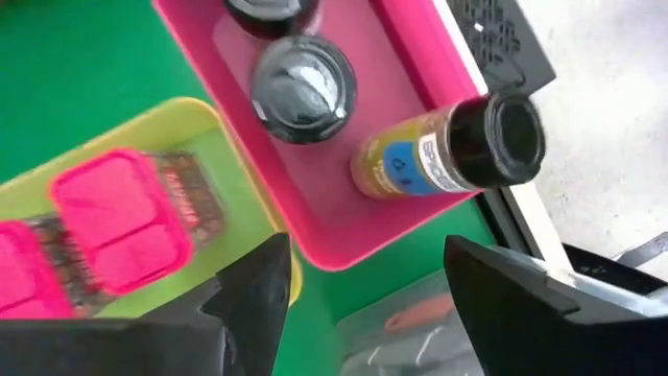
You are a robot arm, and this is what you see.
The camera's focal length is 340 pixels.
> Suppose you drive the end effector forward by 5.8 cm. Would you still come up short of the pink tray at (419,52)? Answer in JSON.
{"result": true}
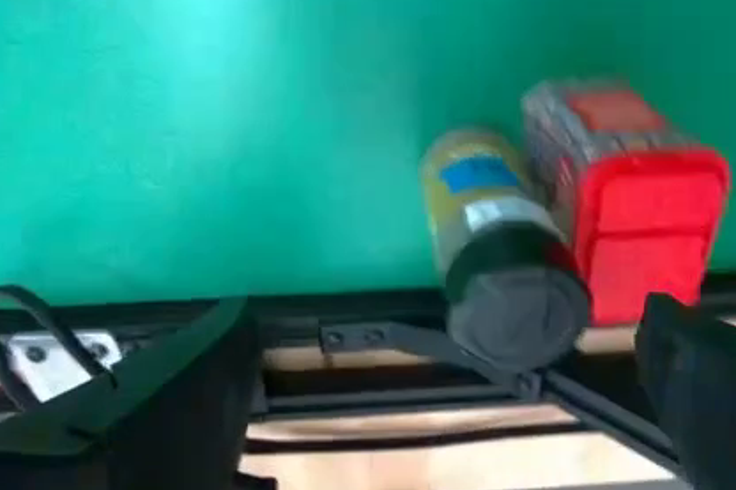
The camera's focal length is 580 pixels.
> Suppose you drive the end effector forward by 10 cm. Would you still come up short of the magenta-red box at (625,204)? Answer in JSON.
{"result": false}
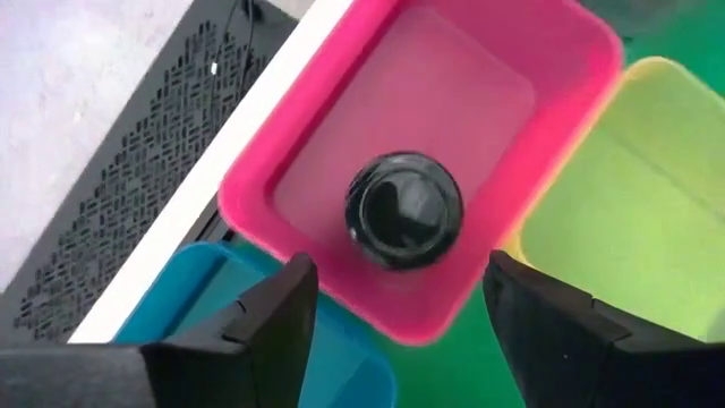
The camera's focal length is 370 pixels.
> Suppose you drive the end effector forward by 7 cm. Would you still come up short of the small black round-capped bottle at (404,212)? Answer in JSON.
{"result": false}
